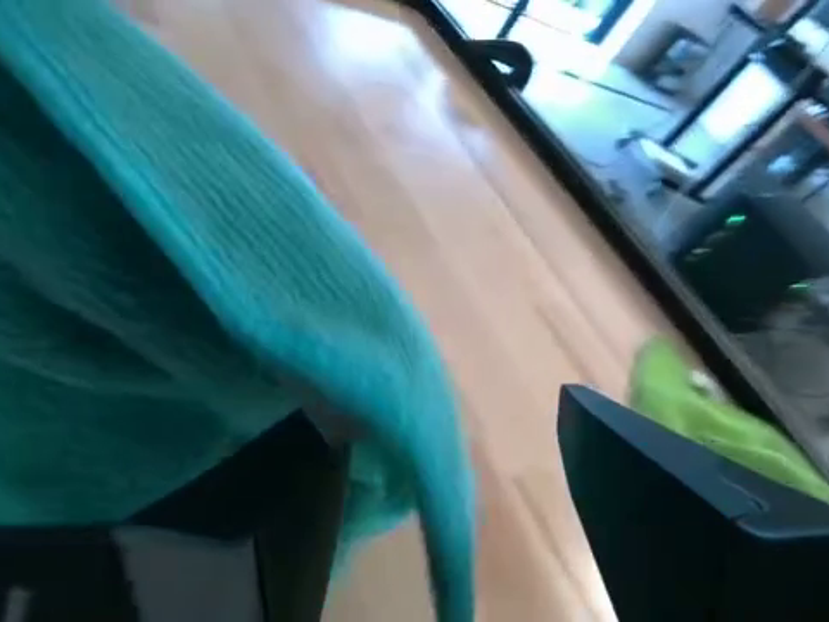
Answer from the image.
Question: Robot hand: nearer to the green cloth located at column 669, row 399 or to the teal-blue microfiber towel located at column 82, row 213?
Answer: the teal-blue microfiber towel

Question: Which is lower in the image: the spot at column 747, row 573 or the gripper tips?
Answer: the spot at column 747, row 573

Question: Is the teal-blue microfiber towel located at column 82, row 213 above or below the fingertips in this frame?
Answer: above

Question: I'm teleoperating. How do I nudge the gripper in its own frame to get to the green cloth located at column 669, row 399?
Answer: 5.8 inches to the right, then 4.5 inches down, then 8.1 inches forward

